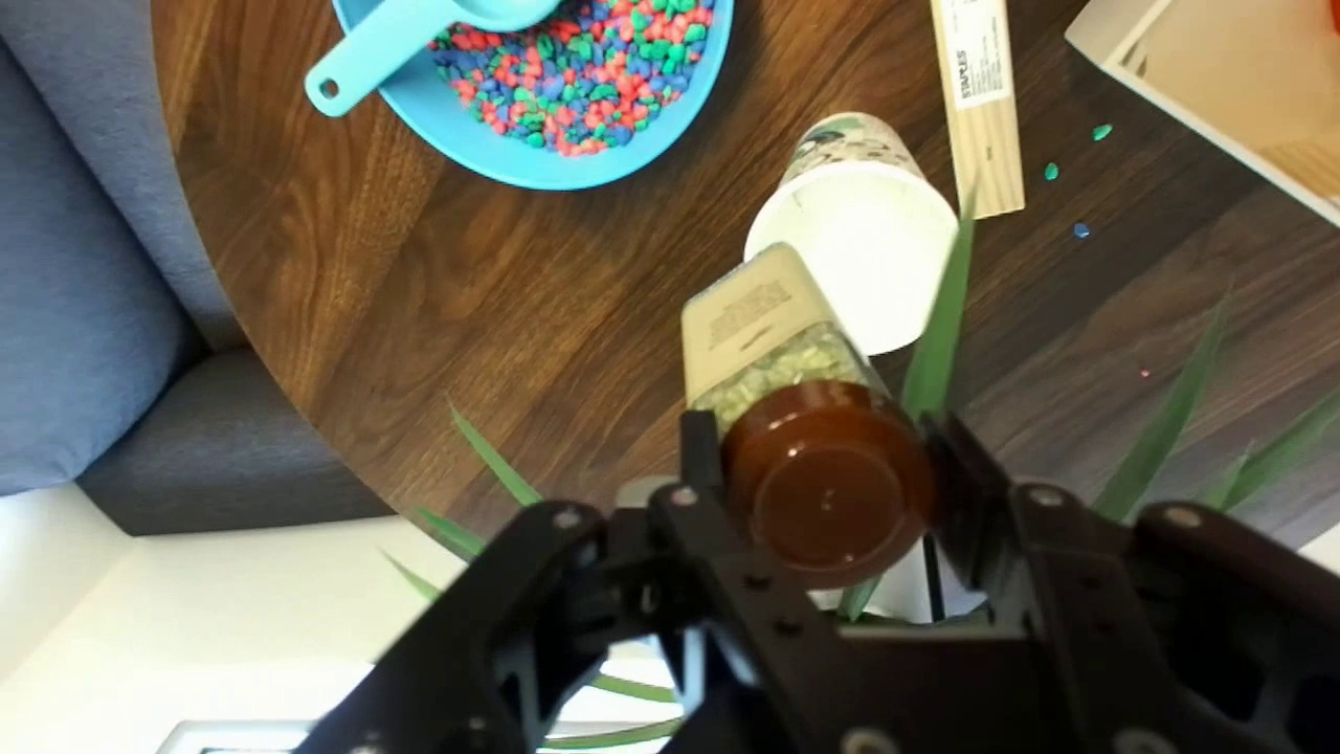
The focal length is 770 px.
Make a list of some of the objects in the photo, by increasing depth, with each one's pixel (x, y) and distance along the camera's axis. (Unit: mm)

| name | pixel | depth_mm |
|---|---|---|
| white paper cup | [853, 200] | 312 |
| white box | [1259, 80] | 344 |
| colorful pebble | [594, 75] | 352 |
| wooden ruler | [973, 36] | 354 |
| blue bowl | [417, 93] | 362 |
| gray sofa | [128, 374] | 1262 |

